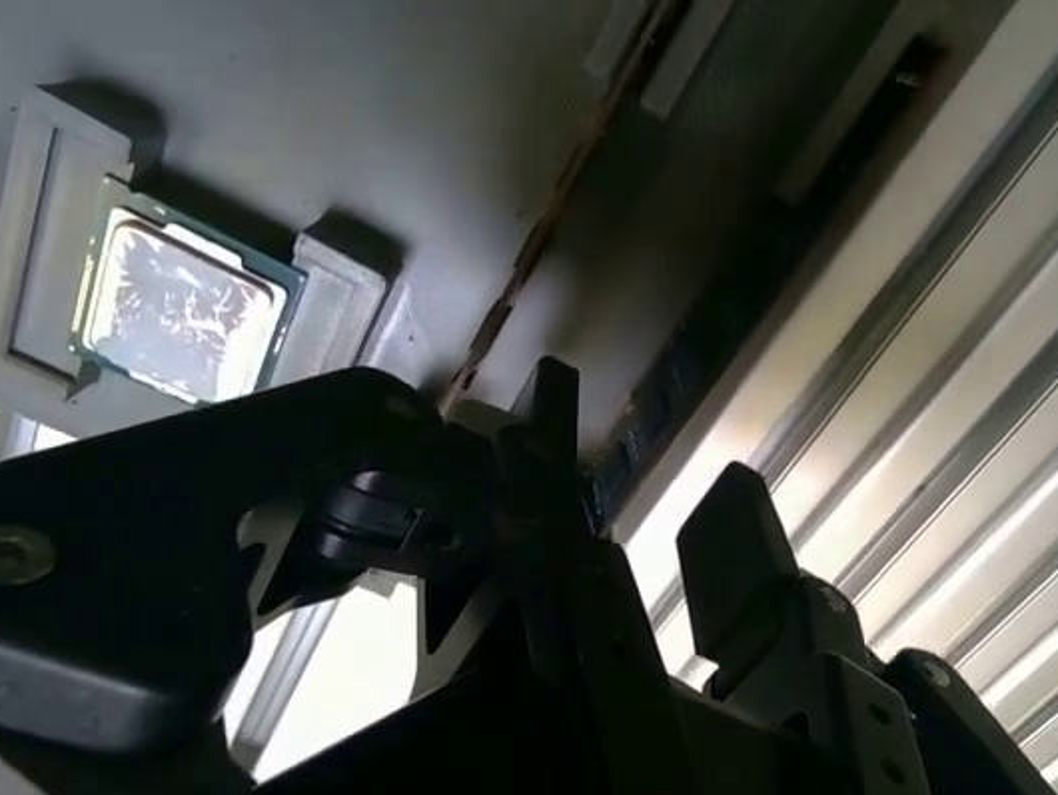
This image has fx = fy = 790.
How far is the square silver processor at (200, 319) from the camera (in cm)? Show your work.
Physical span ≈ 3.3 cm
Endpoints: (95, 279), (272, 346)
Span in pixels = √((272 − 95)² + (346 − 279)²) = 189 px
Depth = focal length × physical span ÷ span in pixels = 790 × 3.3 ÷ 189 = 13.8 cm
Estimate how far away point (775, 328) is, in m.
0.169
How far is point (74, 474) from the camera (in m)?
0.074
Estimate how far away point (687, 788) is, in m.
0.068
